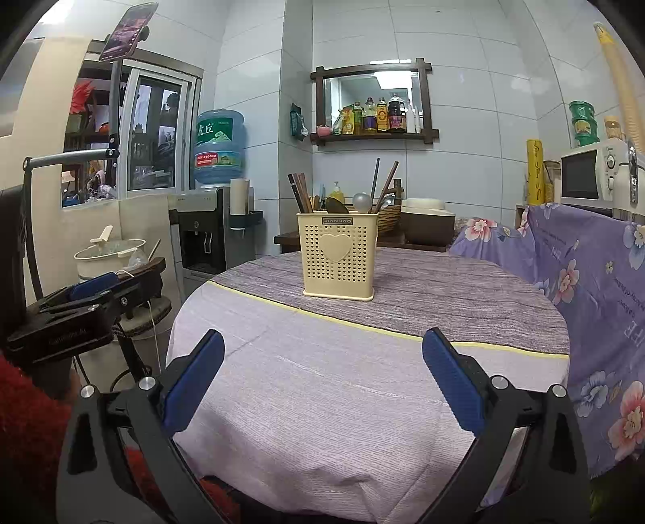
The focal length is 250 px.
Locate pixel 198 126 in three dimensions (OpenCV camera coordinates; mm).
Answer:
(-629, -671, 1003)

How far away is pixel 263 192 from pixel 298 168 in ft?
0.886

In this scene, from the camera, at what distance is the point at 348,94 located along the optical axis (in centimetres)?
132.2

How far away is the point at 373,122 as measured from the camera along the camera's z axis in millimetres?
1234

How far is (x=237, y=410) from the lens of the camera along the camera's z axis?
0.628 ft

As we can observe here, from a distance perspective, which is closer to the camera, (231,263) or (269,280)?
(269,280)

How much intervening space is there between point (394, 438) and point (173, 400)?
17.4 cm

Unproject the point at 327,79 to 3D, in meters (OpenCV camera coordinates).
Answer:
(0.024, -1.198, 1.326)

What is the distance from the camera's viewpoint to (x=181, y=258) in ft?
3.891

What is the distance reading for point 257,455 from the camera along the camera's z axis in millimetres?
146

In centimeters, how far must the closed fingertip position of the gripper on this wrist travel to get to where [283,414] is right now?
12.6

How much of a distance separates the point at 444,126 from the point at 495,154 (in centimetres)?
34.3

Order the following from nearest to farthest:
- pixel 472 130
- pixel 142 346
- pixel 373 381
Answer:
1. pixel 373 381
2. pixel 142 346
3. pixel 472 130

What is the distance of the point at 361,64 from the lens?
1220mm

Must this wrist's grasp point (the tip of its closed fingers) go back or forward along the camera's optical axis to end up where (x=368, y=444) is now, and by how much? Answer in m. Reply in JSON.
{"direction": "forward", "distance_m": 0.025}

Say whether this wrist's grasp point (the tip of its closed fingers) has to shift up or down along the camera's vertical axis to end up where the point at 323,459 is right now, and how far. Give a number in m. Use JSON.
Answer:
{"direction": "down", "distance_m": 0.115}

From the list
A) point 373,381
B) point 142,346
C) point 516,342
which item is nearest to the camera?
point 373,381

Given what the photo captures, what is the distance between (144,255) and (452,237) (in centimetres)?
110.8

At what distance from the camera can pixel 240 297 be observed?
46.2 centimetres

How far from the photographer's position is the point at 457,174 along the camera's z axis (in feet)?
3.966

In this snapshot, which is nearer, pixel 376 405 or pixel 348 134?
pixel 376 405

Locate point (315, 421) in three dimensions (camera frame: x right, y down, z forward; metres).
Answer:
(-0.007, 0.141, 0.184)

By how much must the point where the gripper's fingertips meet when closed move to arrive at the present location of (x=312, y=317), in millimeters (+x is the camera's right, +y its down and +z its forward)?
(-19, 54, 257)

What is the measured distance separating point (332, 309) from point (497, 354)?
26.8 cm

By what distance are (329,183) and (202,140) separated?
81.0 cm

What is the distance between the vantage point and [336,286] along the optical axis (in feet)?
1.475
